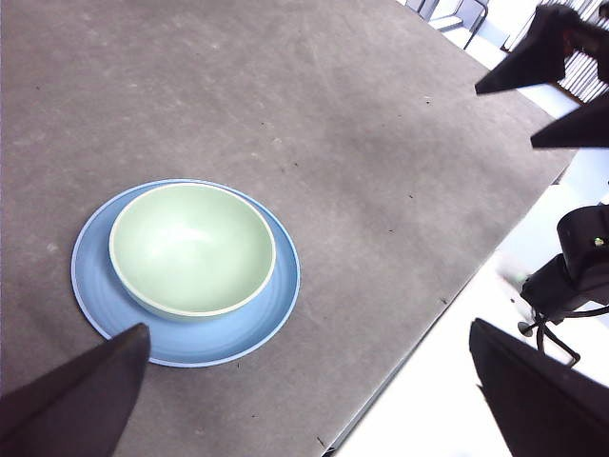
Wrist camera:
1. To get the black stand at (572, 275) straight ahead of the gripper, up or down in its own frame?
down
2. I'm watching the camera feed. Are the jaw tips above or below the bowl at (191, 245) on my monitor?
below
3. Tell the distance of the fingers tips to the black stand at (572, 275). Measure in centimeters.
roughly 44.5cm
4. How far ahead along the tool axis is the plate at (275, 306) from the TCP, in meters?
roughly 0.256m
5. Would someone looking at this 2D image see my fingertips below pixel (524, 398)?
no
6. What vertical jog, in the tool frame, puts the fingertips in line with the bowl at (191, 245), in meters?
0.096m down
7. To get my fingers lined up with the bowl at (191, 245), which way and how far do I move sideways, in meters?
0.121m to the left
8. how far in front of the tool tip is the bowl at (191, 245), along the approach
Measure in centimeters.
roughly 29.5cm
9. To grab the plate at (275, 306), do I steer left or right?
left
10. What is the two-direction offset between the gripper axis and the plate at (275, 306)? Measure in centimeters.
3.6cm to the left, 14.3cm down
